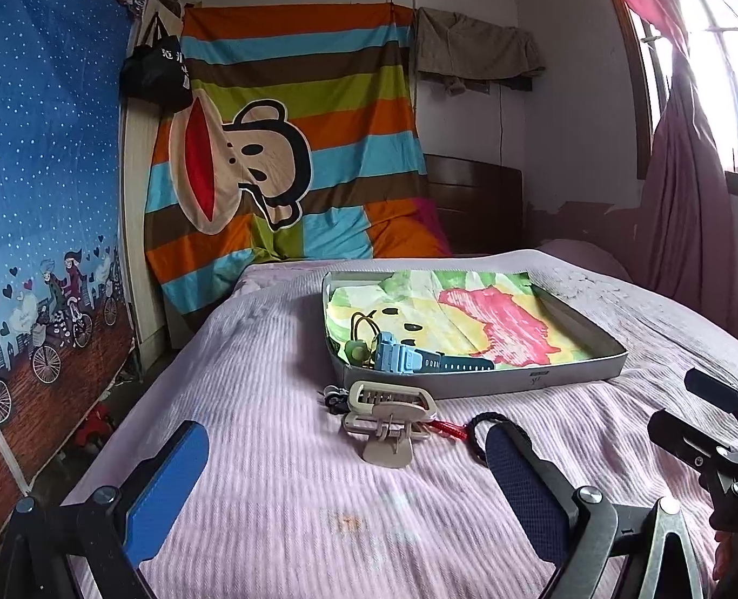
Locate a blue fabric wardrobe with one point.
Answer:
[18, 197]

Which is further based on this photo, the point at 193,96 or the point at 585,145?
the point at 585,145

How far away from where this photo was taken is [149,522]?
0.180ft

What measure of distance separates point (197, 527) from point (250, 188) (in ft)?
4.46

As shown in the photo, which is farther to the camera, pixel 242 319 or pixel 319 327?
pixel 242 319

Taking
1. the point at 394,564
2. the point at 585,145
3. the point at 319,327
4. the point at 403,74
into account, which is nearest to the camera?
the point at 394,564

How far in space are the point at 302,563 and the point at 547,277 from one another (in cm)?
59.7

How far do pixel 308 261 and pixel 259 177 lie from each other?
487mm

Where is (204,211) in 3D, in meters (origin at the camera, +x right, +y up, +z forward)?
(-0.638, 0.361, 1.166)

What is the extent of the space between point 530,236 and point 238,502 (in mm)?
2000

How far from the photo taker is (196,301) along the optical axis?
121.1 cm

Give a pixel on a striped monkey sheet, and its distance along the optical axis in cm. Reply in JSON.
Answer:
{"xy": [288, 160], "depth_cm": 142.0}

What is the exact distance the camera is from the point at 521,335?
1.303 feet

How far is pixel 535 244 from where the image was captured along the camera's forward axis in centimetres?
174.8

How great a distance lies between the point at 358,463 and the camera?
0.19 m

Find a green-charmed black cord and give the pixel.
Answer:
(359,346)

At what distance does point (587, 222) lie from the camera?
4.303 ft

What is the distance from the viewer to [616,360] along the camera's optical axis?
0.979 ft

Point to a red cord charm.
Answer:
(448,429)

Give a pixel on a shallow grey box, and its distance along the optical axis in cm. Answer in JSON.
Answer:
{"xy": [483, 378], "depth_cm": 26.5}

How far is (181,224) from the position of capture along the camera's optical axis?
115.5cm

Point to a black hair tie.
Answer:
(488, 421)

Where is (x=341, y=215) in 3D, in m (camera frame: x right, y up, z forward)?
(-0.113, 0.362, 1.387)
